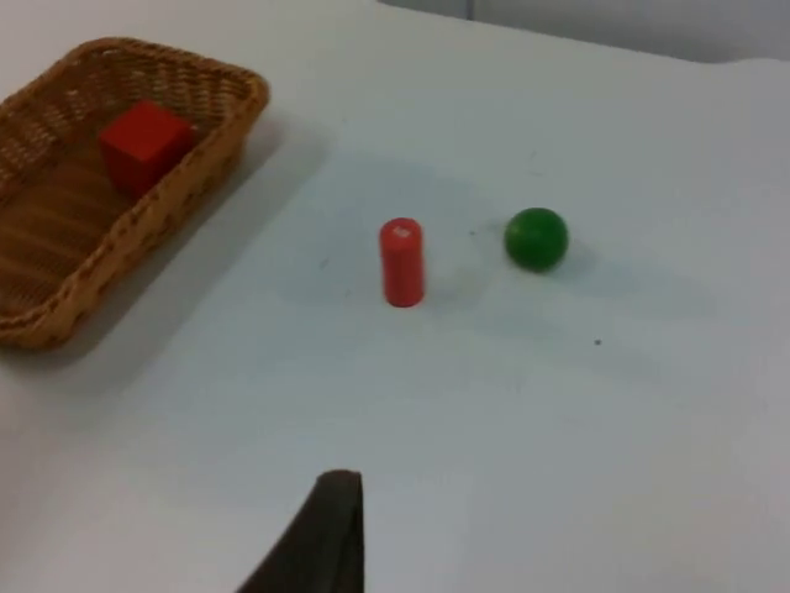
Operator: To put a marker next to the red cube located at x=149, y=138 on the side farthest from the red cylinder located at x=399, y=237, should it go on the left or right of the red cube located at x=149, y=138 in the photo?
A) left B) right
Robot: A) left
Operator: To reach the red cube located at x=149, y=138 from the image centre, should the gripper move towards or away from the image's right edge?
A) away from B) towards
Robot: A) away from
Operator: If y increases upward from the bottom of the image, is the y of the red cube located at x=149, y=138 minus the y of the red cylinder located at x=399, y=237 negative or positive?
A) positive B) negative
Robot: A) positive
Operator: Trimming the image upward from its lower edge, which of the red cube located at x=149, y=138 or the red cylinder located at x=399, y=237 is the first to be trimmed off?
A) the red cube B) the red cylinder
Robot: B) the red cylinder
